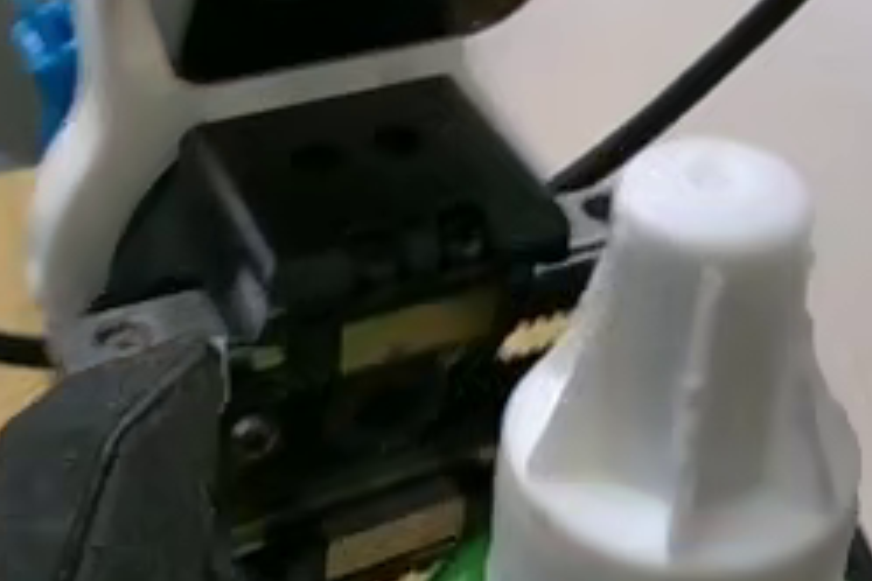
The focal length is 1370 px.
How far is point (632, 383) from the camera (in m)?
0.098
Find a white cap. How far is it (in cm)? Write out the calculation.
Position in the image: (677, 481)
Edge pixels: (506, 422), (855, 458)
Size in the image = √((855 − 506)² + (458 − 422)²) = 351 px
Real size ≈ 2.7 cm
Depth = focal length × real size ÷ size in the image = 1370 × 2.7 ÷ 351 = 10.5 cm
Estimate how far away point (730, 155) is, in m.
0.096
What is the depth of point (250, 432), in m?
0.149
